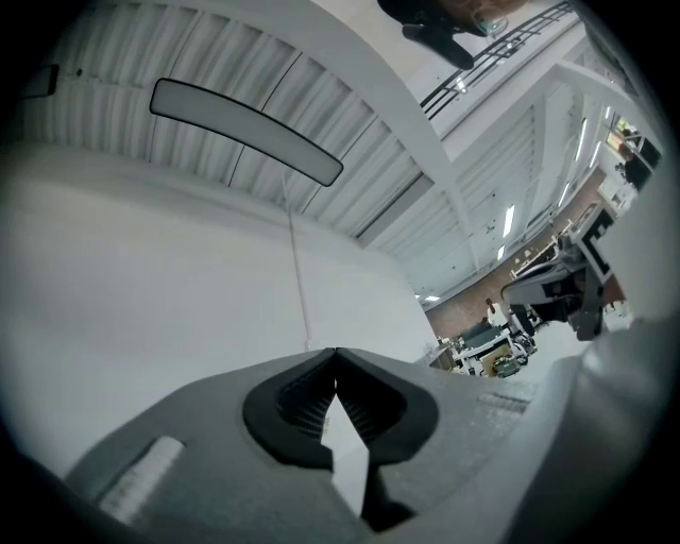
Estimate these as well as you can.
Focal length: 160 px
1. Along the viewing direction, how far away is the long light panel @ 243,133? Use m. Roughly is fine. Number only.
0.6
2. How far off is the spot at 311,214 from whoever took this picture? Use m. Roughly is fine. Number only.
1.6
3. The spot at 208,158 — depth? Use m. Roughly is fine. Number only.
0.9
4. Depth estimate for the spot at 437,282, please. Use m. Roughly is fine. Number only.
4.5
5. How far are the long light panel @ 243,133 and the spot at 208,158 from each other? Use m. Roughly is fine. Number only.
0.6
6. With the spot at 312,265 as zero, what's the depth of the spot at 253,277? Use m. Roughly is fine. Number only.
-0.4
